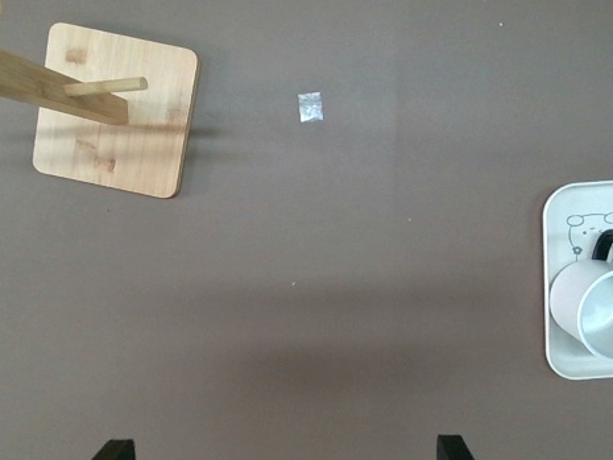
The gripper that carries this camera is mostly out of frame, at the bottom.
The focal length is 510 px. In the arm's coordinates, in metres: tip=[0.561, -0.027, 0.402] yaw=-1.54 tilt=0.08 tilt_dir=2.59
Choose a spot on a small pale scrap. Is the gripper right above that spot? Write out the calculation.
Small pale scrap: pixel (310, 102)
Where the gripper would land: (327, 258)
Offset right in the image ≈ -0.016 m
Offset up in the image ≈ 0.166 m
Image right, in the arm's axes = (cos(yaw), sin(yaw)) = (cos(-1.54), sin(-1.54)) = (0.031, -1.000)
Image up, in the arm's axes = (-sin(yaw), cos(yaw)) = (1.000, 0.031)
Move = offset right * image right + offset up * image up = -0.016 * (0.031, -1.000) + 0.166 * (1.000, 0.031) = (0.166, 0.021) m
Goal = tip + move = (0.561, -0.027) + (0.166, 0.021) = (0.727, -0.006) m
Length of the move = sqrt(0.166^2 + 0.021^2) = 0.167 m
Lined up (within 0.02 m)? 0.167 >= 0.02, so no
